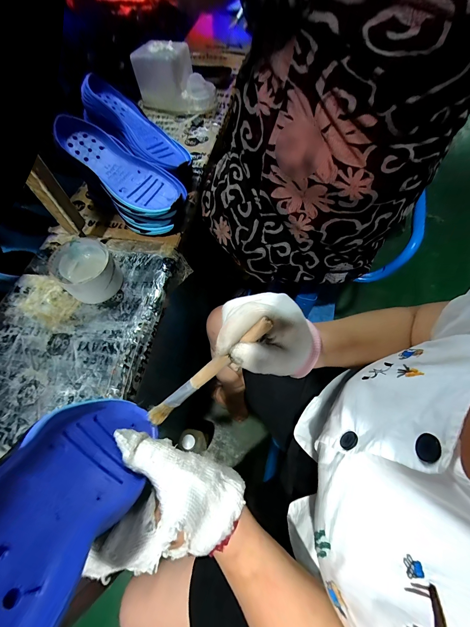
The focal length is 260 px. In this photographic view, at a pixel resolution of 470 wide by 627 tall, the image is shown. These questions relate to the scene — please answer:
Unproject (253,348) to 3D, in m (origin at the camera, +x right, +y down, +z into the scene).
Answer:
(0.014, 0.027, 0.197)

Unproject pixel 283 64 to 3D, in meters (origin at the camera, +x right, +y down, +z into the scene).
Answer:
(0.059, -0.307, 0.316)

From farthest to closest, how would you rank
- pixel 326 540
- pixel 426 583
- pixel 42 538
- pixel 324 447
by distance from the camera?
pixel 324 447
pixel 326 540
pixel 426 583
pixel 42 538

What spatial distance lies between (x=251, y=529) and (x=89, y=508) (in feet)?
0.47

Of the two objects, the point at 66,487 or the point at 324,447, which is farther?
the point at 324,447

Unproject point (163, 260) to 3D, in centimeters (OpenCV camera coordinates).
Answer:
(-11.8, -8.7, 42.0)

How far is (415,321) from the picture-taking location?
1.041ft

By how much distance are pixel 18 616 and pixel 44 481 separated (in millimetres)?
58

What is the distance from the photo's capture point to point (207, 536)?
0.20 metres

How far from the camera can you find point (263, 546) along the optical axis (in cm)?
22.2

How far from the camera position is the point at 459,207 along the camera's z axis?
1143 mm

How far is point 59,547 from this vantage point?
0.415 feet

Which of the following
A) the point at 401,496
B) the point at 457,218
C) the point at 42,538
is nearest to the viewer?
the point at 42,538

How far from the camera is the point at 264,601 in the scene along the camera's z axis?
0.21 m

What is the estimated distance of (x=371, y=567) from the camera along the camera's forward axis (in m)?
0.17

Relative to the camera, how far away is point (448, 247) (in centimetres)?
118.2

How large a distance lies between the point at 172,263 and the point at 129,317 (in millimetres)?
112

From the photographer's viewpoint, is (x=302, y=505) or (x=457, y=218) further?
(x=457, y=218)

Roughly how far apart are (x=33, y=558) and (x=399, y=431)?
0.734ft

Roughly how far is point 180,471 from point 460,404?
0.20m

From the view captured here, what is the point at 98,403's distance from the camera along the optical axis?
220mm

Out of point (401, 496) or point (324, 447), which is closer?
point (401, 496)

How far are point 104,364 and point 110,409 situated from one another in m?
0.13
